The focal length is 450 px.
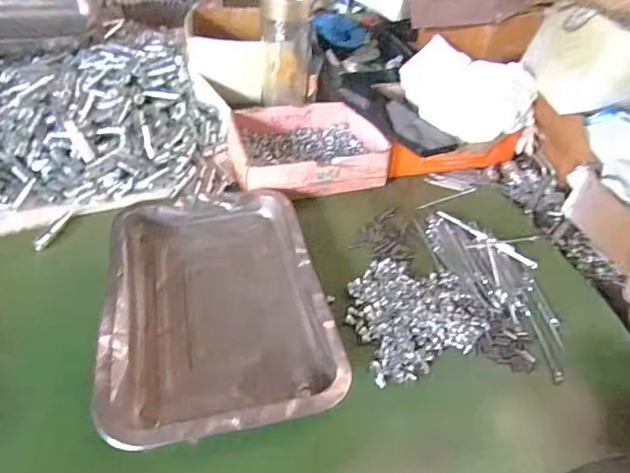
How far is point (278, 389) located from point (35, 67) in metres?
0.634

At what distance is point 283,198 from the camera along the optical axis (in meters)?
0.494

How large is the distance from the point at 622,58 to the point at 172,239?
0.485 metres

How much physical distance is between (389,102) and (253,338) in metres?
0.389

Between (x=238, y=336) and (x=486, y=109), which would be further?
(x=486, y=109)

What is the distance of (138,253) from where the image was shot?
444 mm

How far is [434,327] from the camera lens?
41.7cm

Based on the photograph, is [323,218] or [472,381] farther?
[472,381]

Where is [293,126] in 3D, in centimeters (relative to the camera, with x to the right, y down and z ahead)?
(-2.9, -14.8, 61.0)

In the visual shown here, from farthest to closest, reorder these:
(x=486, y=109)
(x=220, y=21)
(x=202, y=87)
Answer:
(x=220, y=21)
(x=202, y=87)
(x=486, y=109)

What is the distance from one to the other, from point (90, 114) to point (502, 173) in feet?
1.750

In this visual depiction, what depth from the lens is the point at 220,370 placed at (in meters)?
0.376

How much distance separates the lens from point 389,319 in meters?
0.419

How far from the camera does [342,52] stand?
70.5 centimetres

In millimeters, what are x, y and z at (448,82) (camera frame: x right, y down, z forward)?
(174, -201, 600)

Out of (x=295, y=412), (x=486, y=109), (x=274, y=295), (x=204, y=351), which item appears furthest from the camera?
(x=486, y=109)

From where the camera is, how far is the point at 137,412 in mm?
337

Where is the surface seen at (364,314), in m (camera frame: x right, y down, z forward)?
(0.045, 0.073, 0.423)

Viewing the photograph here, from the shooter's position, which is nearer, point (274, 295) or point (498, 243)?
point (274, 295)

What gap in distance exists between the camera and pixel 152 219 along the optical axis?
0.467 m

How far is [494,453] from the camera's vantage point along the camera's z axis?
621 mm

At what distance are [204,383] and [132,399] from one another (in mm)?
56

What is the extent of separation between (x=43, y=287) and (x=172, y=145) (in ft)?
0.744
